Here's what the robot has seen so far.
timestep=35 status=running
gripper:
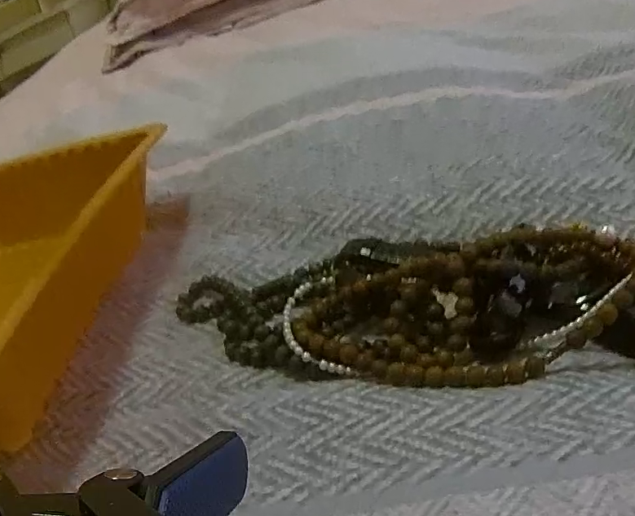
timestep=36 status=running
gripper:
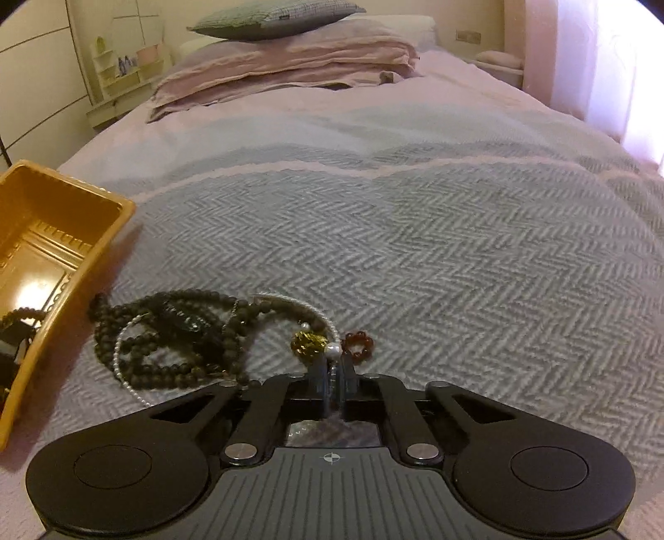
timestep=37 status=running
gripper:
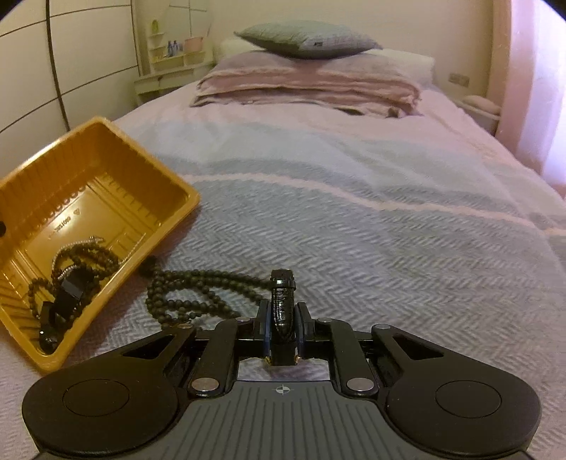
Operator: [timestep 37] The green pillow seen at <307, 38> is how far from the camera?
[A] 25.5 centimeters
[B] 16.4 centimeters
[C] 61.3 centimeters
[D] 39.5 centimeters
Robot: C
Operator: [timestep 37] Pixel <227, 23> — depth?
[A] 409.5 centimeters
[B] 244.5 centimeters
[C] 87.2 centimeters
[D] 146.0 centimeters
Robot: D
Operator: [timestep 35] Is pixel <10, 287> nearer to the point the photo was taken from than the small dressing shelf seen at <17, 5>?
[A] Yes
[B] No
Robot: A
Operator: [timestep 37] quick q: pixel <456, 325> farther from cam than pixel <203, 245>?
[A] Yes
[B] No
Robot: B
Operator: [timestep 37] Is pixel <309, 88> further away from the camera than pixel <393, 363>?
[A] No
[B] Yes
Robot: B
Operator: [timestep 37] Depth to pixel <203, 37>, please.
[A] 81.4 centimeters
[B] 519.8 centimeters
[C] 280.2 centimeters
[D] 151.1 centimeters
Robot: D
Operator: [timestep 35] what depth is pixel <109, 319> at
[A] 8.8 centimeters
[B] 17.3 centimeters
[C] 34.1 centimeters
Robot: C
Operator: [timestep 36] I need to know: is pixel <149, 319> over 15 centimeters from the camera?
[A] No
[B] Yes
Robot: B
